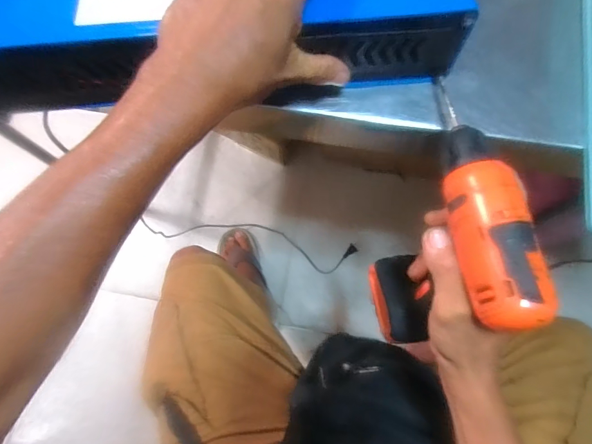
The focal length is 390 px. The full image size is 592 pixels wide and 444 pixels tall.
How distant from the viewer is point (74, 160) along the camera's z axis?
220 mm

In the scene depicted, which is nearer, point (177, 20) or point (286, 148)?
point (177, 20)

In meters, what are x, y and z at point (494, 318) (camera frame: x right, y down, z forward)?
(0.126, 0.061, 0.247)

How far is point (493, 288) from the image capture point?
0.802 feet

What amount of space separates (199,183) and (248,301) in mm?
621

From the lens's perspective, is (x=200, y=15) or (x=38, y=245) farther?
(x=200, y=15)

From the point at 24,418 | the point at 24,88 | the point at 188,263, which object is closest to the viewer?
the point at 24,88

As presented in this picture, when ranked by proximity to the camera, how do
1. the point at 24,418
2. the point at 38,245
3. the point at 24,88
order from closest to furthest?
the point at 38,245 → the point at 24,88 → the point at 24,418

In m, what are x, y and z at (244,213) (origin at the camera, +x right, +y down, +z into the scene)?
(-0.144, -0.025, 1.090)

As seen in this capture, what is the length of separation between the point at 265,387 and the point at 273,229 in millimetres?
624

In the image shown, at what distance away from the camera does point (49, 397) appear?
963mm

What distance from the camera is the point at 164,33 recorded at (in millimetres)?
244

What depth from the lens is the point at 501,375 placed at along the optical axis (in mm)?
524

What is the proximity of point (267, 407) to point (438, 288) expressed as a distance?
29.7 cm

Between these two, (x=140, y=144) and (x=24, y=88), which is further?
(x=24, y=88)

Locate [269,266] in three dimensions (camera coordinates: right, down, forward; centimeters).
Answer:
(-7.1, 12.3, 105.4)

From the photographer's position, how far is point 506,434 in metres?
0.29

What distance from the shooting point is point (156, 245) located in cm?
106.3

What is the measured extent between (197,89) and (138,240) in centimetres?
90.1

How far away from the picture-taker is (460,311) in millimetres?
274

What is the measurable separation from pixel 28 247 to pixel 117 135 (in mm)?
76

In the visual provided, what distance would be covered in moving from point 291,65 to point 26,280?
21.1 cm

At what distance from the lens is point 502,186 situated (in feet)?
0.85
